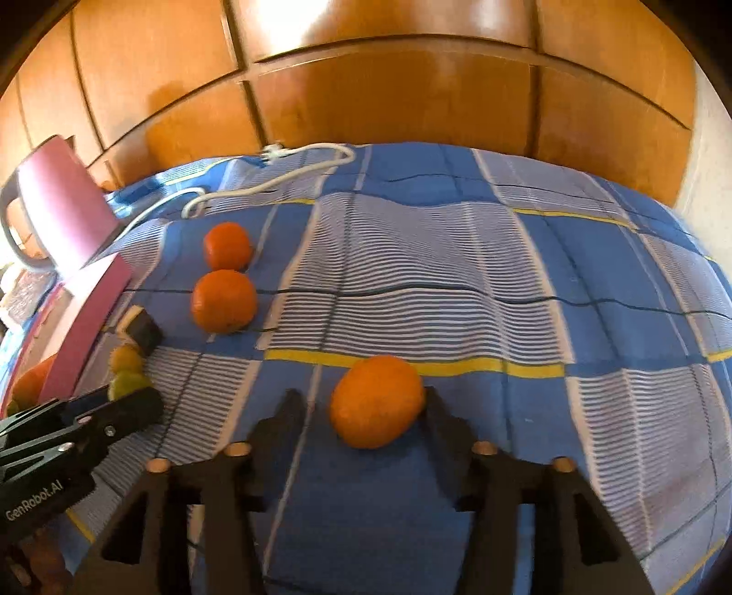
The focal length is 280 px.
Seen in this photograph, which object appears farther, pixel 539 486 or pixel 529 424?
pixel 529 424

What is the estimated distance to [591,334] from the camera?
0.400 ft

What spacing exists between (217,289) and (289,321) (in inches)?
1.81

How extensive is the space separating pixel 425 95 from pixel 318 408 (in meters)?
0.37

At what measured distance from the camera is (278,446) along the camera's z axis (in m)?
0.08

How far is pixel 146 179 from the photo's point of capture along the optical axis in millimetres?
357

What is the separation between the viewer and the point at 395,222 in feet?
0.67

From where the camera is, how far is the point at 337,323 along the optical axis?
0.504 ft

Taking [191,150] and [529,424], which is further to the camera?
[191,150]

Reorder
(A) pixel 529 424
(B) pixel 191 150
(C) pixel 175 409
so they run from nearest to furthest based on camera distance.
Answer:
(A) pixel 529 424 → (C) pixel 175 409 → (B) pixel 191 150

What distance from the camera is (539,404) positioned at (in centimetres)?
10.7

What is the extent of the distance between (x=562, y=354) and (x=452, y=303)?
69 millimetres

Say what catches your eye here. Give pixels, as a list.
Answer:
- pink kettle [64, 215]

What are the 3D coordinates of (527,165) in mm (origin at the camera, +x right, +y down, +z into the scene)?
(206, -189, 262)

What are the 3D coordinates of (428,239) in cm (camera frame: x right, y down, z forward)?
(4.9, -5.7, 18.9)

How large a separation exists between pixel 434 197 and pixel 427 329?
142 mm

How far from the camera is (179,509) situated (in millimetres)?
54

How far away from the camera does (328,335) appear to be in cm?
15.0
